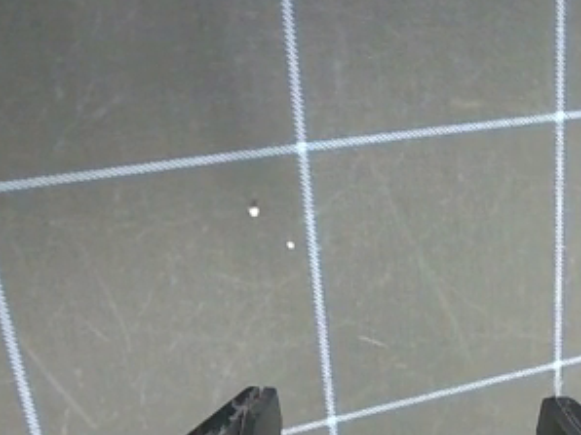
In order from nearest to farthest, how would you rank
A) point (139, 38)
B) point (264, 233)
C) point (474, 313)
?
point (139, 38), point (264, 233), point (474, 313)

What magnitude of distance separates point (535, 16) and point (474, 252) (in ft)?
0.300

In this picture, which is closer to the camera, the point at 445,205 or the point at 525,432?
the point at 445,205

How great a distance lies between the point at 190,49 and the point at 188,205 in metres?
0.050

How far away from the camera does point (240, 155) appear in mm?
271

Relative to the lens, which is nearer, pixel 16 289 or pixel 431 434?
pixel 16 289

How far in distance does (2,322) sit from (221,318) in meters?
0.070

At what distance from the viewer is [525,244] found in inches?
11.95

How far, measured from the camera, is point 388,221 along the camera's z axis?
0.288 meters

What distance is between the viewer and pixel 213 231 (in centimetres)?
27.4

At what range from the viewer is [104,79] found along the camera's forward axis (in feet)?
0.841

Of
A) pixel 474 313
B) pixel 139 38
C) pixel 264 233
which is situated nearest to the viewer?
pixel 139 38

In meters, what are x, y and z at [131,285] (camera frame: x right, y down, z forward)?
(-0.053, 0.024, 0.272)

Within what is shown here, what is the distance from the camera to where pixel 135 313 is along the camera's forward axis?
0.899 ft

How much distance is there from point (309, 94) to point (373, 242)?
0.194 feet

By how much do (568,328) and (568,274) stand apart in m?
0.026

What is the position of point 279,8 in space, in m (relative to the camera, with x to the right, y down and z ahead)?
(-0.002, -0.067, 0.263)

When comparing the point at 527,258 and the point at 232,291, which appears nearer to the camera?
the point at 232,291

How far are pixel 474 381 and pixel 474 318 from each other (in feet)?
0.094

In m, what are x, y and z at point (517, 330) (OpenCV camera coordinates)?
(0.096, 0.047, 0.312)

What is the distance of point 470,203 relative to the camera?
0.294 meters

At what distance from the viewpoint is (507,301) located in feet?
1.008

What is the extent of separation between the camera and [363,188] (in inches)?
11.12
